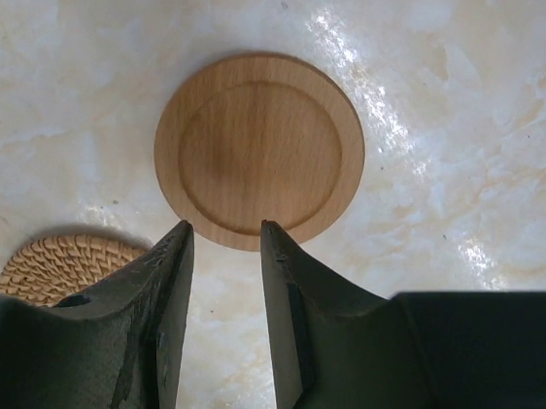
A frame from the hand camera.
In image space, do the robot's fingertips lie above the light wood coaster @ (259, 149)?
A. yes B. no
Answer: B. no
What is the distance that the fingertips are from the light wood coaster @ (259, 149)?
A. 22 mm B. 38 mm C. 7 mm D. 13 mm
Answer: B. 38 mm
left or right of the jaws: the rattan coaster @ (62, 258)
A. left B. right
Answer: A. left
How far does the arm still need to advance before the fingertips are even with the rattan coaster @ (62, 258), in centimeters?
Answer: 0.9 cm
